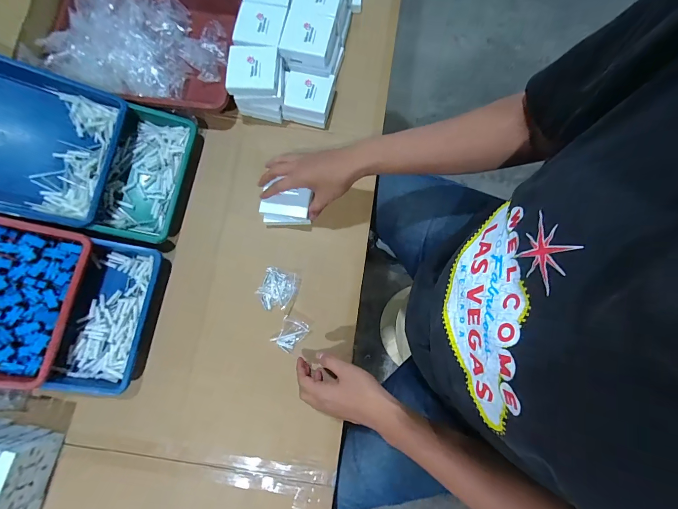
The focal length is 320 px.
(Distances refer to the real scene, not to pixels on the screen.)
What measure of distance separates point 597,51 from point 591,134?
0.124m

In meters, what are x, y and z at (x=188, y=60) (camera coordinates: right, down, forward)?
(-0.302, -0.389, 0.636)

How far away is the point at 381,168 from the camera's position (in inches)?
18.78

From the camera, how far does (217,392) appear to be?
0.550 metres

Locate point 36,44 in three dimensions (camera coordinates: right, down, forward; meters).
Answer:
(-0.534, -0.370, 0.562)

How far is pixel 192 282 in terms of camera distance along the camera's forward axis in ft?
1.931

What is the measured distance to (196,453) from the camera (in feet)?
1.711

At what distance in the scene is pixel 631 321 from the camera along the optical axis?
0.183 meters

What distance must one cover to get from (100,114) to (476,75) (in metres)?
1.582

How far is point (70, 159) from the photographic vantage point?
543mm

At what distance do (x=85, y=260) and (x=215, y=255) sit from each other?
0.667ft

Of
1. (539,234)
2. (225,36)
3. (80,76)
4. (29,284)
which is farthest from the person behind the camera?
(225,36)

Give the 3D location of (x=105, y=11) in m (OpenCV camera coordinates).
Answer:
(-0.462, -0.481, 0.629)

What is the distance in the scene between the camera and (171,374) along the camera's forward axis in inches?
22.22

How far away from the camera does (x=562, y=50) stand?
4.728ft

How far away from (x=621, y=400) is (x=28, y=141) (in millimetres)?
807

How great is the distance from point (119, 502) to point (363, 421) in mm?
442

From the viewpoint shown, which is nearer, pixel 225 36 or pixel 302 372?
pixel 302 372

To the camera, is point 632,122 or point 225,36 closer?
point 632,122

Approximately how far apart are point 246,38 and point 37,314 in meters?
0.575

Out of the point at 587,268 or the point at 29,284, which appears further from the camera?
the point at 29,284

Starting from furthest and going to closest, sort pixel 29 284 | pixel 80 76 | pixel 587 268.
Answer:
1. pixel 80 76
2. pixel 29 284
3. pixel 587 268

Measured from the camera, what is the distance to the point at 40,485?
1.627 feet
